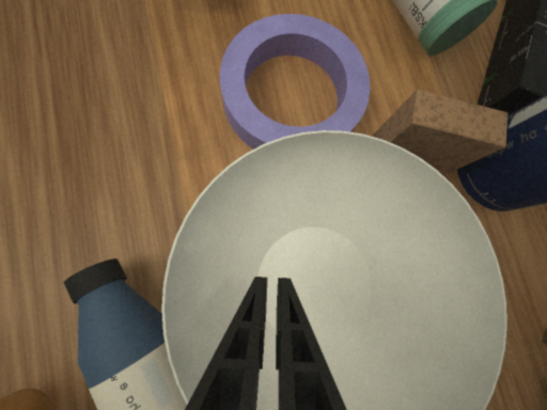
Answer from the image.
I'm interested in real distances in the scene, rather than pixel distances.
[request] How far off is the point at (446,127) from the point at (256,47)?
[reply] about 14.1 centimeters
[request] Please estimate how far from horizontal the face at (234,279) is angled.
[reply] about 38°
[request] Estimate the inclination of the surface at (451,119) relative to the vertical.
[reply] about 90°
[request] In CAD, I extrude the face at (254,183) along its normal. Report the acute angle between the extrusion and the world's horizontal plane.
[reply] about 34°
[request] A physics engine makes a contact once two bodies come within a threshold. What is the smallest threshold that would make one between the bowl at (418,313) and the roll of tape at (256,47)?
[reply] about 1.7 centimeters
